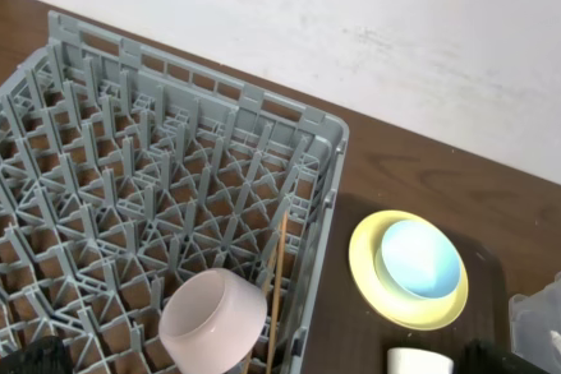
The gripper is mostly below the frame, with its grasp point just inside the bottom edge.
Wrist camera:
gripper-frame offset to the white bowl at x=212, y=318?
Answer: 4.4 cm to the left, 19.1 cm down and 24.1 cm forward
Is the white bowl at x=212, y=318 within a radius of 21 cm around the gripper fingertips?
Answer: no
